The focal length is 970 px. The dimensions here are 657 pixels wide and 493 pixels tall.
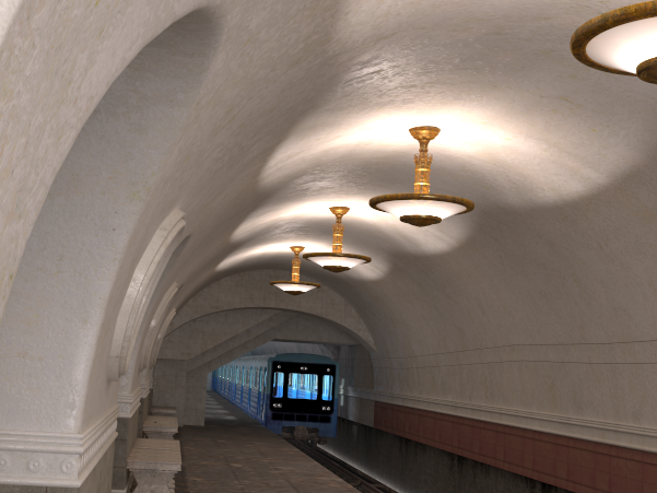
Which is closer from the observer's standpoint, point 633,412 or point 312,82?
point 312,82

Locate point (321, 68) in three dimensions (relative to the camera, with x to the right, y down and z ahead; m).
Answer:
(-0.05, -1.15, 6.29)

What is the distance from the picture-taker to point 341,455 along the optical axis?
2908cm

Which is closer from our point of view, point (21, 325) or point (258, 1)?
point (258, 1)

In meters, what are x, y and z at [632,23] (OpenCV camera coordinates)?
(1.35, -0.99, 4.45)

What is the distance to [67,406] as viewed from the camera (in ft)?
15.4

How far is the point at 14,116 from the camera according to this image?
65.5 inches

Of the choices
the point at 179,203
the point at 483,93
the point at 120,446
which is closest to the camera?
the point at 179,203

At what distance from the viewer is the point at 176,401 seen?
24504mm

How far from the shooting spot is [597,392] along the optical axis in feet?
39.1

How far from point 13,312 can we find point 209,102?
1.41 meters

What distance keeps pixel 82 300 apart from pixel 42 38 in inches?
126

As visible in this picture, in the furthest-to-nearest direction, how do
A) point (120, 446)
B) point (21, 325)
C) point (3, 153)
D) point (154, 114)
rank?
point (120, 446) → point (21, 325) → point (154, 114) → point (3, 153)

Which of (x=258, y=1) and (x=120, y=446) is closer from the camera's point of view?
(x=258, y=1)

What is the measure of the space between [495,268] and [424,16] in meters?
7.81

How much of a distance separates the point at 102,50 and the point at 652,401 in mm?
9551

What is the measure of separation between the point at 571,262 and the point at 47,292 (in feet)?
25.8

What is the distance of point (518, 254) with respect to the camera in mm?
12505

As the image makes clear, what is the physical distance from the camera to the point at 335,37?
5673mm

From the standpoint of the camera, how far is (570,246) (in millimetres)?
11098

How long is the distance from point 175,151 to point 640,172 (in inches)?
212

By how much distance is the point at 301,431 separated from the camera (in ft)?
93.0

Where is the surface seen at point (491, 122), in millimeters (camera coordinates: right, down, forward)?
(1494, -1137, 9089)
